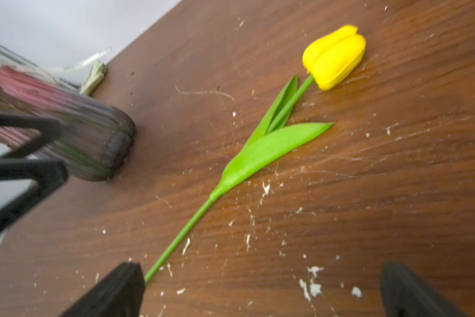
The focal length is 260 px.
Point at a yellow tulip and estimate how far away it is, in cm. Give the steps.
Position in the image: (334, 54)
Endpoints: (323, 36), (349, 73)
Size in the image = sqrt((349 - 323)^2 + (73 - 36)^2) = 45 px
True size ≈ 3.3 cm
Distance from the camera = focal length * true size / size in the image = 260 * 3.3 / 45 = 19.1 cm
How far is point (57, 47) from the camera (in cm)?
69.3
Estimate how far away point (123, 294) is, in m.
0.082
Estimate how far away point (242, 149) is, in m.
0.227
